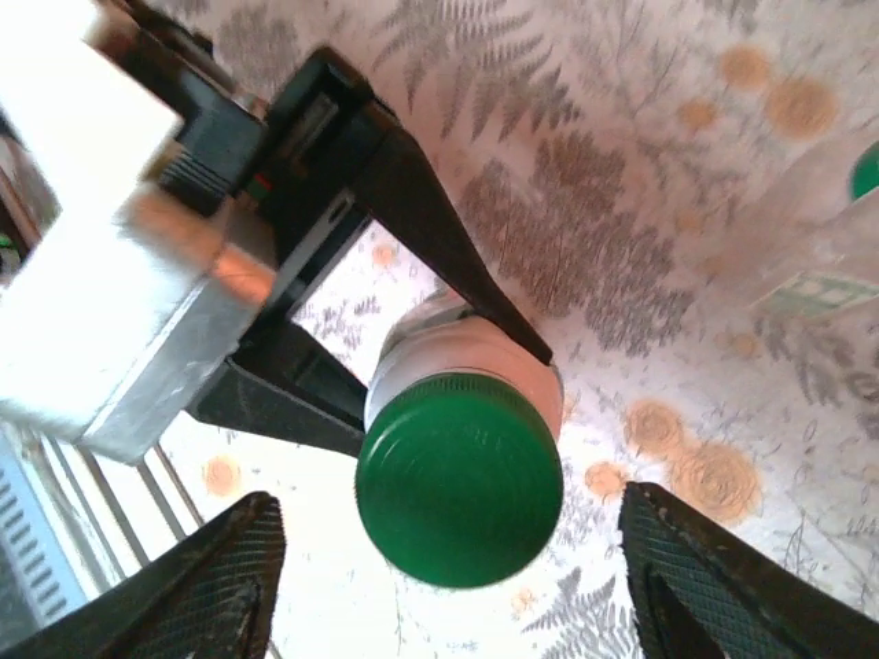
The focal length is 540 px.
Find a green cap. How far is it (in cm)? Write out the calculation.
Location: (459, 486)
Opposite edges: (459, 374), (459, 586)
Apparent size = 586 − 374 = 212 px
Physical size ≈ 3.9 cm
Depth = focal length × physical size ÷ apparent size = 540 × 3.9 ÷ 212 = 9.9 cm
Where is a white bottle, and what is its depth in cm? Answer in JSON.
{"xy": [801, 260], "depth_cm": 21.2}
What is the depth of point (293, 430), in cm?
14.8
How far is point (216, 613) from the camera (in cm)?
7.2
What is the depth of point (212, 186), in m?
0.080
